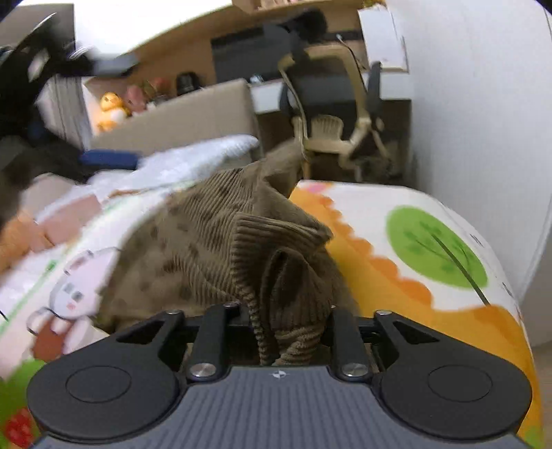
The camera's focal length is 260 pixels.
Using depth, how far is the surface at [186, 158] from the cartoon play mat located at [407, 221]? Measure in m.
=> As the crow flies, the surface at [186, 158] to the cartoon play mat located at [407, 221] is 0.935 meters.
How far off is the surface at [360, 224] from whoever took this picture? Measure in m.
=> The scene depth at the surface at [360, 224] is 0.280 meters.
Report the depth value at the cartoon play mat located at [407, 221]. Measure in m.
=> The range from the camera to the cartoon play mat located at [407, 221] is 0.271 meters.
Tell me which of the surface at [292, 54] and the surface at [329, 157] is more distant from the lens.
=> Of the surface at [292, 54] and the surface at [329, 157], the one with the larger depth is the surface at [329, 157].
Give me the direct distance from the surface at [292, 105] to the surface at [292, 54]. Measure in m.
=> The surface at [292, 105] and the surface at [292, 54] sit about 0.337 meters from each other.
